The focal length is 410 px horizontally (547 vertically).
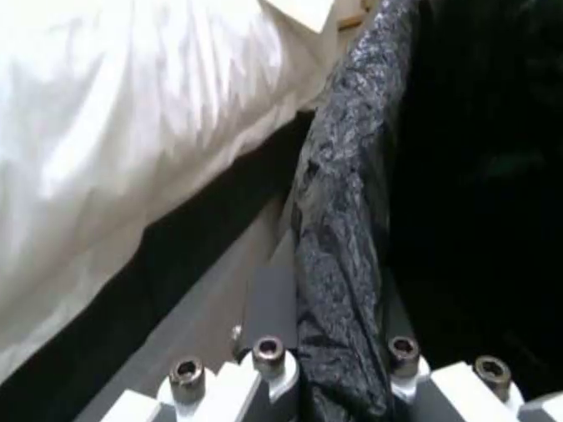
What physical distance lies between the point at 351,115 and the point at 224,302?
0.581m

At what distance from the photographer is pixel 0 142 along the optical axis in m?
0.316

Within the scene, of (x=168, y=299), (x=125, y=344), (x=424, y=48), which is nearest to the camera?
(x=424, y=48)

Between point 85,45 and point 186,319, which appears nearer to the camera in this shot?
point 85,45

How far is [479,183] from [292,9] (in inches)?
26.19

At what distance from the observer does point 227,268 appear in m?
0.700

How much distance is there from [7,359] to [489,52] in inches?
14.77

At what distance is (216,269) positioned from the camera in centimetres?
67.7

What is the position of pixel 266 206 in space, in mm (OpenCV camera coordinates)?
(-34, -6, 898)

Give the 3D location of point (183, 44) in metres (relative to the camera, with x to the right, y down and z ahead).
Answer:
(-0.132, -0.166, 0.558)

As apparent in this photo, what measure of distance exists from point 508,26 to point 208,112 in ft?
1.506

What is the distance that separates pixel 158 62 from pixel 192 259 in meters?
0.220

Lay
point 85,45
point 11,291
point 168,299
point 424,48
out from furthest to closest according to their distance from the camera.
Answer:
1. point 168,299
2. point 85,45
3. point 11,291
4. point 424,48

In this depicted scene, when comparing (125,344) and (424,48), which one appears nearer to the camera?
(424,48)

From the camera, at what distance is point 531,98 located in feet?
0.567

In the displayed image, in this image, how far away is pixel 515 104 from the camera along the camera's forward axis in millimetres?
175

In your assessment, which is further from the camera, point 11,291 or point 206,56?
point 206,56

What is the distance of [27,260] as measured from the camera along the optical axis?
1.075ft

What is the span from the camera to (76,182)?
1.200 ft

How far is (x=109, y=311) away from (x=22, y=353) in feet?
0.390

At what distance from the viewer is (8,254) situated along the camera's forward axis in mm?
314

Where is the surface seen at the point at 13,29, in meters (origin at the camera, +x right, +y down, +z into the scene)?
(-0.226, -0.114, 0.349)

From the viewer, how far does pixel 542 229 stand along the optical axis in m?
0.198
